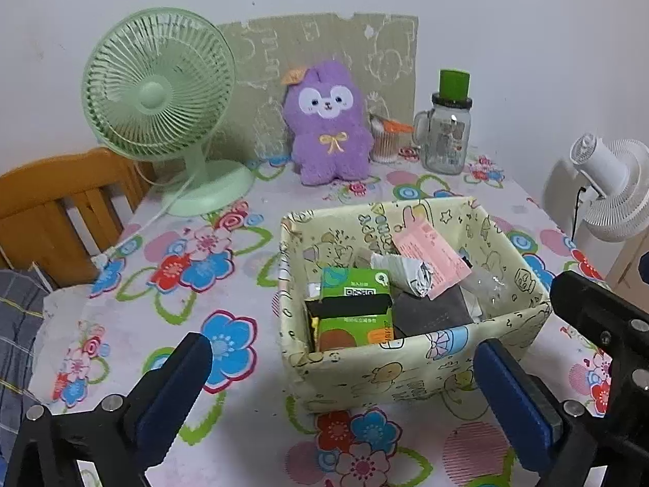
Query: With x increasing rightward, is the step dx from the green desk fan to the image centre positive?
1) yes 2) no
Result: 1
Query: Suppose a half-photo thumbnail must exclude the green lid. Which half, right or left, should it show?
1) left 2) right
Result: 1
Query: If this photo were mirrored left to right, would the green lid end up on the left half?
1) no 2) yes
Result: 2
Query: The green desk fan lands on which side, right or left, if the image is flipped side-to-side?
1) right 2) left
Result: 1
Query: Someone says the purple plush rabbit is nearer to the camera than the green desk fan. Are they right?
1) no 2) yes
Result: 1
